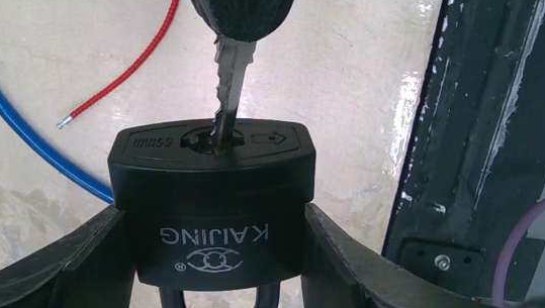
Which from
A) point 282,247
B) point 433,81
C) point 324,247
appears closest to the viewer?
point 324,247

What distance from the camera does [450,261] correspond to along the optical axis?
1.310 ft

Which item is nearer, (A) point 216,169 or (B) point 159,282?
(A) point 216,169

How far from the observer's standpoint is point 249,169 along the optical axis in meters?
0.112

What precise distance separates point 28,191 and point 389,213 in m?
0.338

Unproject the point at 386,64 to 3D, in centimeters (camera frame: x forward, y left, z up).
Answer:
(34.6, -8.9, 7.1)

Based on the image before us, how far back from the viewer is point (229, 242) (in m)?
0.124

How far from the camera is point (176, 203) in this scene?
115 mm

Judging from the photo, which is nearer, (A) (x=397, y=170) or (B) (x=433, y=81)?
(B) (x=433, y=81)

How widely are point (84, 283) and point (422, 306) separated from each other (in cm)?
6.5

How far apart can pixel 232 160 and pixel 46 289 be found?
2.13 inches

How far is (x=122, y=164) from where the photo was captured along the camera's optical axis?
0.112 meters

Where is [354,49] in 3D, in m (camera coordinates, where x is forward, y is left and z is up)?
(0.343, -0.064, 0.082)

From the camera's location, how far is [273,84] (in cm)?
35.5

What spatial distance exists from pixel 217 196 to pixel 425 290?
56mm

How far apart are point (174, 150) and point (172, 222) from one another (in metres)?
0.020

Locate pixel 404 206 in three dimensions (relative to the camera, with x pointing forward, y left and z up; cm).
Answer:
(38.7, -11.4, -4.5)

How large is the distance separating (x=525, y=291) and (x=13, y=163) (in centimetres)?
48.2

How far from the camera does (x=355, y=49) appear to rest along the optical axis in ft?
1.124

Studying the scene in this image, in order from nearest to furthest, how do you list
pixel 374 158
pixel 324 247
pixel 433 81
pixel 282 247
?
pixel 324 247 → pixel 282 247 → pixel 433 81 → pixel 374 158

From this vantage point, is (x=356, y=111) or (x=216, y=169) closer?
(x=216, y=169)

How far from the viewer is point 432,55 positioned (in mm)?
341

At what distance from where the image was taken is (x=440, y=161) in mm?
369
